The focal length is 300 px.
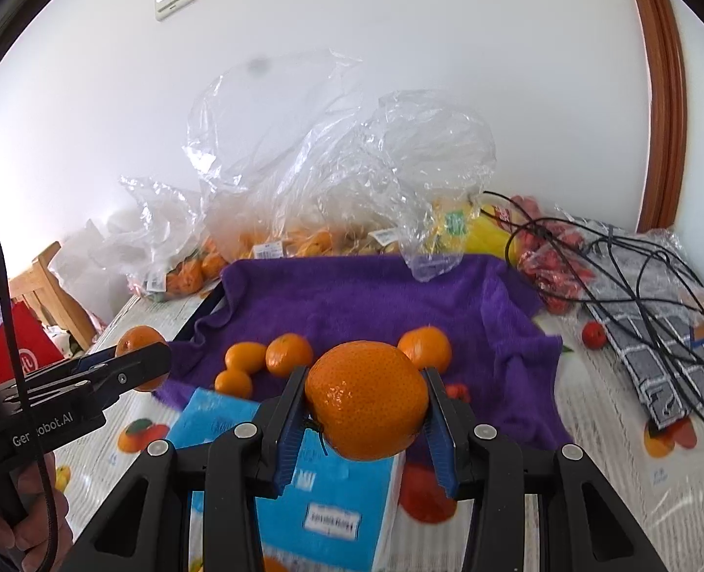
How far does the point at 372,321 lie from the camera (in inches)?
11.96

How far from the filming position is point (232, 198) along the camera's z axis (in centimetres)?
29.9

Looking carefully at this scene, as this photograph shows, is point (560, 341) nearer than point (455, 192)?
Yes

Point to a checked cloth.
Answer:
(667, 339)

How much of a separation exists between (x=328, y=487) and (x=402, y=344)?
13.0 centimetres

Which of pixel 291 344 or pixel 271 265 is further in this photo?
pixel 271 265

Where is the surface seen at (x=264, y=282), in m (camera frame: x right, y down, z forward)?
(-0.115, -0.005, 0.382)

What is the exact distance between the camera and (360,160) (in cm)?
27.3

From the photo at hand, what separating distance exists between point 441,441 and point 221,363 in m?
0.269

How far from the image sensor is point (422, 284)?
0.330m

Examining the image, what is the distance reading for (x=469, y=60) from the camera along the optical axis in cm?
31.2

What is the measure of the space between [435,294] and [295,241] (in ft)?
0.613

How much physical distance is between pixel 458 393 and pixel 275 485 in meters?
0.167

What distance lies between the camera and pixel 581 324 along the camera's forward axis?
0.781ft

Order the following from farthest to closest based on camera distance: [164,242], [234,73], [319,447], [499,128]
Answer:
1. [499,128]
2. [164,242]
3. [234,73]
4. [319,447]

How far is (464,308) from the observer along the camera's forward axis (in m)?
0.295

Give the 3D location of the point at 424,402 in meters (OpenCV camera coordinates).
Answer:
(0.024, 0.038, 0.092)

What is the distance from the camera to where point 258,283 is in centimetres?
38.3
